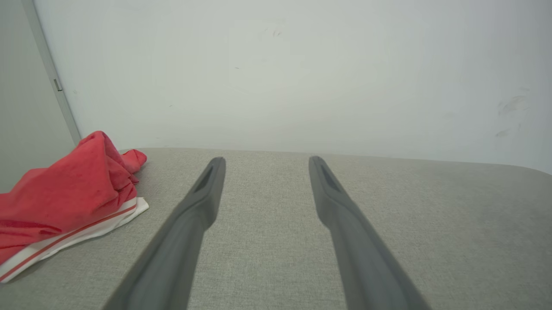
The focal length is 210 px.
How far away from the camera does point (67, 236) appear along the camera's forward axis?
23.1 centimetres

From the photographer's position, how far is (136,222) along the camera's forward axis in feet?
0.905

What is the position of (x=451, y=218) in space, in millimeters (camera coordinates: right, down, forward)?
(261, 103, 301)

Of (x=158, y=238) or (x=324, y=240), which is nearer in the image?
(x=158, y=238)

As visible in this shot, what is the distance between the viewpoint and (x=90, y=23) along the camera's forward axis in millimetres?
550

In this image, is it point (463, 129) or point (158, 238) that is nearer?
point (158, 238)

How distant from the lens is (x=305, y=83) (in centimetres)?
60.6

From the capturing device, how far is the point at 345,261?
0.065 meters

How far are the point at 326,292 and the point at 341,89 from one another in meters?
0.532

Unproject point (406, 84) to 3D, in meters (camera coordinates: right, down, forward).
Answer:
(0.382, -0.184, 0.599)

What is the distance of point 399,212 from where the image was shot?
0.306 m

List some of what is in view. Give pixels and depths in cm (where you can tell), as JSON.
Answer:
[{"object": "narrow grey upright strip", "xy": [52, 76], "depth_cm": 59.2}, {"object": "duller grey panel", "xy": [21, 107]}]

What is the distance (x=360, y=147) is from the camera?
2.258ft

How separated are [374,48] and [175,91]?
0.579 metres

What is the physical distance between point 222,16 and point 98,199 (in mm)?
513

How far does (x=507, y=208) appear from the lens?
0.326 metres

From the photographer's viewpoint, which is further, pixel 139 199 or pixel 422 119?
pixel 422 119

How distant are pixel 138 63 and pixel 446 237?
0.788 meters
